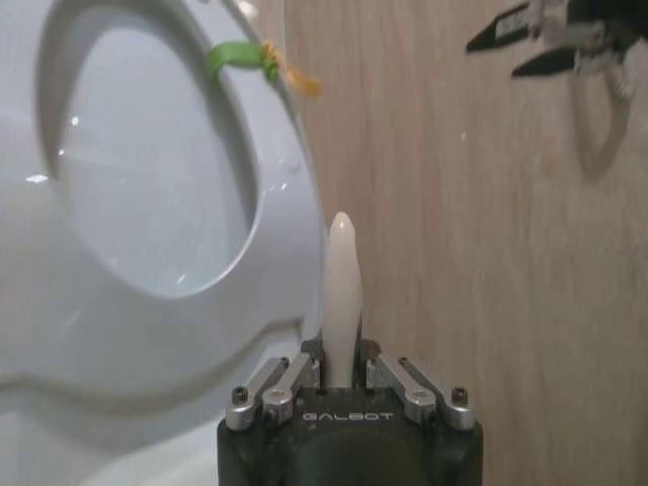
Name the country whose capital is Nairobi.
Nairobi is the capital of Kenya.
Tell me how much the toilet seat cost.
I can't tell the toilet seat's price from the photo.
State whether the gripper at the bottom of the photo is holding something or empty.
Holding something
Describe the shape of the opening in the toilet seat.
Oval
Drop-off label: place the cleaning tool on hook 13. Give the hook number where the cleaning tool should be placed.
The cleaning tool should be placed on hook 13.
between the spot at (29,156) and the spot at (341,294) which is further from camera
The spot at (29,156)
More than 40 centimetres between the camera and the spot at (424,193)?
Yes
